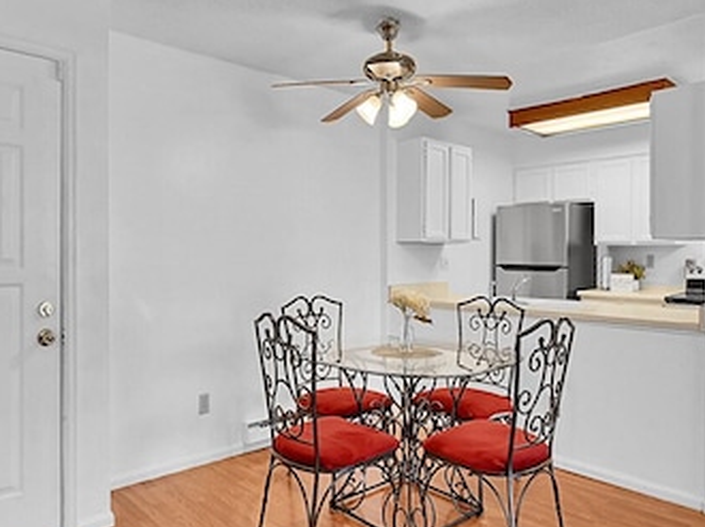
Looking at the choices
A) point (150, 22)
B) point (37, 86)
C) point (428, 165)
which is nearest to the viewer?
point (37, 86)

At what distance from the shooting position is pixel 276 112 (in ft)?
13.6

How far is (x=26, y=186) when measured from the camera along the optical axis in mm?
2628

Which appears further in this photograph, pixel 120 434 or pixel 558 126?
pixel 558 126

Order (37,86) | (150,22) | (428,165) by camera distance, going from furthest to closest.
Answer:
(428,165)
(150,22)
(37,86)

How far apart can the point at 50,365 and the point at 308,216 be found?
208cm

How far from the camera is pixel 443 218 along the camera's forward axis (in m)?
5.00

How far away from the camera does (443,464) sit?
278 centimetres

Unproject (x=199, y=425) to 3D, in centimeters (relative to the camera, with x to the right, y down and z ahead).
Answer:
(-91, 97, 379)

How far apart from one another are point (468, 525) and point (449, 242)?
2632 mm

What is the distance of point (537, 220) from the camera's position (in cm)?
584

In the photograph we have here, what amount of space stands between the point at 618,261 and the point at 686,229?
2.93m

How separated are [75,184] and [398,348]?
1.73 m

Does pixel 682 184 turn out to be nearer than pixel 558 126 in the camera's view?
Yes

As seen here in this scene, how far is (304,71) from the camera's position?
13.6 ft

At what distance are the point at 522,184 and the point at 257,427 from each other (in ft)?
12.2

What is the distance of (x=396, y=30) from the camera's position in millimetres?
3237

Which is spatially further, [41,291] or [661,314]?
[661,314]

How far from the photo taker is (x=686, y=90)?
130 inches

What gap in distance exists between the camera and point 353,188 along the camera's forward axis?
185 inches

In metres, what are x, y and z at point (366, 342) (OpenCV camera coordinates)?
(0.11, 0.59, 4.78)

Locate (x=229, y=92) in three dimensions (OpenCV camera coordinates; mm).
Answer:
(-764, -1067, 3888)

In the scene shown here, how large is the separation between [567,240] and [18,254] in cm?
455
